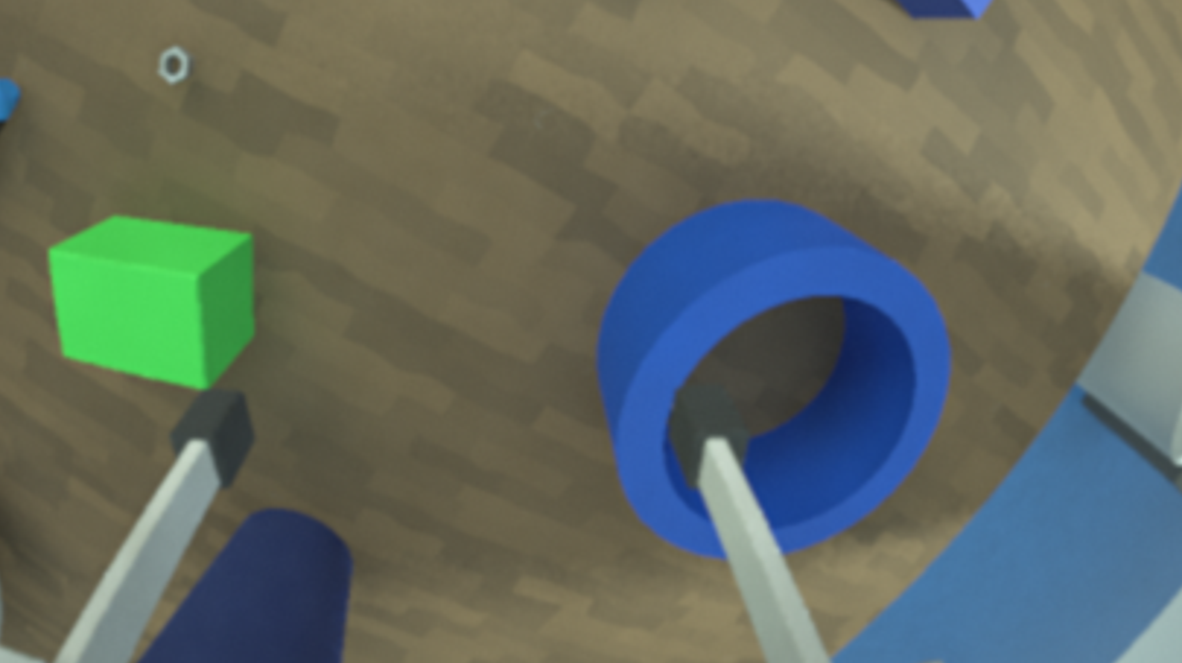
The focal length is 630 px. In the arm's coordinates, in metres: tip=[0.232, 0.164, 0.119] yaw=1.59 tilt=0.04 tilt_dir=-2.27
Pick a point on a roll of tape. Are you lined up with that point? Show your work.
Roll of tape: at (824, 439)
Going straight down, the gripper lands at: (479, 279)
Error right in the image ≈ 0.114 m
Error up in the image ≈ -0.052 m
Image right, in the arm's axes = (cos(yaw), sin(yaw)) = (cos(1.59), sin(1.59)) = (-0.019, 1.000)
Image up, in the arm's axes = (-sin(yaw), cos(yaw)) = (-1.000, -0.019)
Move = error right × image right + error up × image up = 0.114 × (-0.019, 1.000) + (-0.052) × (-1.000, -0.019) = (0.050, 0.115) m
New position = tip + move = (0.232, 0.164) + (0.050, 0.115) = (0.282, 0.279) m
Length of the move = √(0.050² + 0.115²) = 0.125 m
Lined up (within 0.02 m)? 0.125 ≥ 0.02, so no
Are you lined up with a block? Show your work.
Block: at (156, 299)
Going straight down, the gripper lands at: (479, 279)
Error right in the image ≈ -0.087 m
Error up in the image ≈ 0.009 m (as if seen from straight overhead; perspective puts the point's pixel below the landing spot)
Image right, in the arm's axes = (cos(yaw), sin(yaw)) = (cos(1.59), sin(1.59)) = (-0.019, 1.000)
Image up, in the arm's axes = (-sin(yaw), cos(yaw)) = (-1.000, -0.019)
Move = error right × image right + error up × image up = -0.087 × (-0.019, 1.000) + 0.009 × (-1.000, -0.019) = (-0.007, -0.087) m
New position = tip + move = (0.232, 0.164) + (-0.007, -0.087) = (0.225, 0.077) m
Length of the move = √((-0.007)² + (-0.087)²) = 0.087 m
Lined up (within 0.02 m)? 0.087 ≥ 0.02, so no
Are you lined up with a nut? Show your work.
Nut: at (185, 65)
Going straight down, the gripper lands at: (479, 279)
Error right in the image ≈ -0.087 m
Error up in the image ≈ 0.071 m
Image right, in the arm's axes = (cos(yaw), sin(yaw)) = (cos(1.59), sin(1.59)) = (-0.019, 1.000)
Image up, in the arm's axes = (-sin(yaw), cos(yaw)) = (-1.000, -0.019)
Move = error right × image right + error up × image up = -0.087 × (-0.019, 1.000) + 0.071 × (-1.000, -0.019) = (-0.069, -0.088) m
New position = tip + move = (0.232, 0.164) + (-0.069, -0.088) = (0.163, 0.076) m
Length of the move = √((-0.069)² + (-0.088)²) = 0.112 m
Lined up (within 0.02 m)? 0.112 ≥ 0.02, so no
